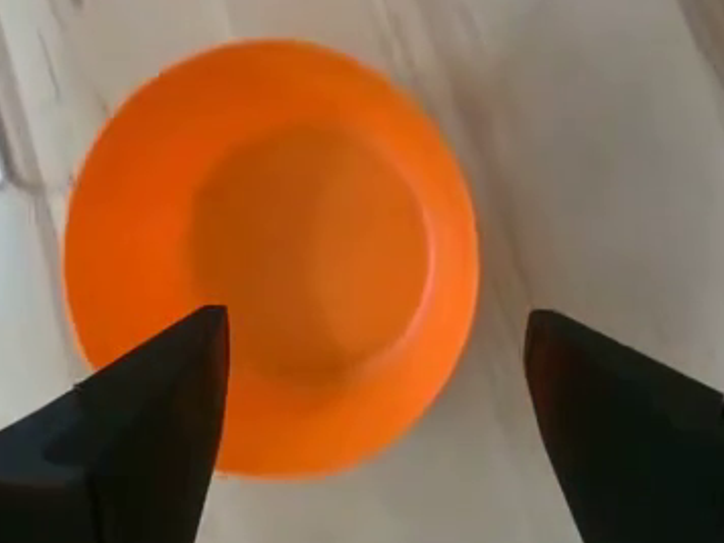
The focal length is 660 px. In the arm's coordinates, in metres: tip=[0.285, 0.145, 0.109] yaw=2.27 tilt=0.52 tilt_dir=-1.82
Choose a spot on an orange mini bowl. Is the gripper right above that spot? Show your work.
Orange mini bowl: pixel (269, 255)
Going straight down, the gripper lands at: (451, 321)
Error right in the picture ≈ -0.064 m
Error up in the picture ≈ 0.019 m
Picture right, in the arm's axes = (cos(yaw), sin(yaw)) = (cos(2.27), sin(2.27)) = (-0.644, 0.765)
Picture up, in the arm's axes = (-sin(yaw), cos(yaw)) = (-0.765, -0.644)
Move = error right · picture right + error up · picture up = -0.064 · (-0.644, 0.765) + 0.019 · (-0.765, -0.644) = (0.027, -0.061) m
Goal = tip + move = (0.285, 0.145) + (0.027, -0.061) = (0.312, 0.084) m
Length of the move = √(0.027² + (-0.061)²) = 0.067 m
Lined up (within 0.02 m)? 0.067 ≥ 0.02, so no
